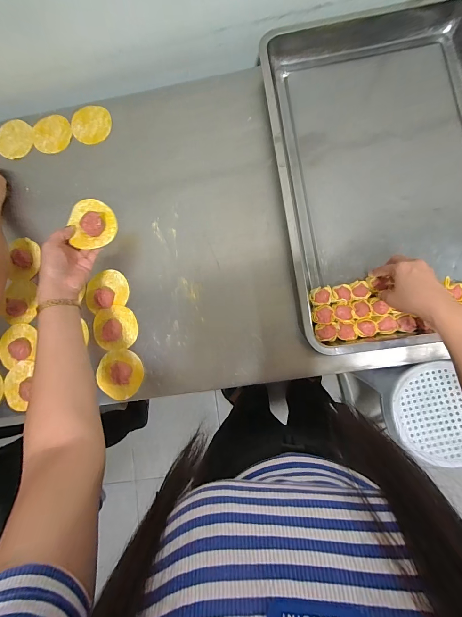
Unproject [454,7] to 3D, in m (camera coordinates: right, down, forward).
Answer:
(0.396, -0.534, 0.495)

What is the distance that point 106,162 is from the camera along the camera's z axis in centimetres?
57.5

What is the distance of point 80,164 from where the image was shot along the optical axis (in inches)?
22.62

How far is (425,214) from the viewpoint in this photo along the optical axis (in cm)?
52.1

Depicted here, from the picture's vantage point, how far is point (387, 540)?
182 millimetres

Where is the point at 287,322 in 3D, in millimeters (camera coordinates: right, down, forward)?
(101, 24, 529)

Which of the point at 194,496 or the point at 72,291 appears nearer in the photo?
the point at 194,496

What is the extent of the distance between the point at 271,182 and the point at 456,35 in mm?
429

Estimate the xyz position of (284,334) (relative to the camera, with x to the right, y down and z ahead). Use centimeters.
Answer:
(9.6, 4.4, 52.7)

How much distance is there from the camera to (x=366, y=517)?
196 millimetres

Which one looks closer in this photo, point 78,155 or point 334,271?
point 334,271

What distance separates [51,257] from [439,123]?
0.709 meters

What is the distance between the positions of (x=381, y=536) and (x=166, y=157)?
60.4cm

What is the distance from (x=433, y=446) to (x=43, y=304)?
3.043 ft

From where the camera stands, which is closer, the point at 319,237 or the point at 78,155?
the point at 319,237

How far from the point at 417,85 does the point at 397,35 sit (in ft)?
0.346

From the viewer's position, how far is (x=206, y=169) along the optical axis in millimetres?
535

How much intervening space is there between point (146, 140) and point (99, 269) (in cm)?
27.1

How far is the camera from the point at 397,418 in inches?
31.55

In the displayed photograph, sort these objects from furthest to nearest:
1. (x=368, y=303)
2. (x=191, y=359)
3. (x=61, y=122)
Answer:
(x=61, y=122) > (x=191, y=359) > (x=368, y=303)

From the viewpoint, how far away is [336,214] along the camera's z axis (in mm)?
524

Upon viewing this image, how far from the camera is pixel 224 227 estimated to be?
52.8 cm

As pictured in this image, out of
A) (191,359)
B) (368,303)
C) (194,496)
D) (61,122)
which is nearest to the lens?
(194,496)
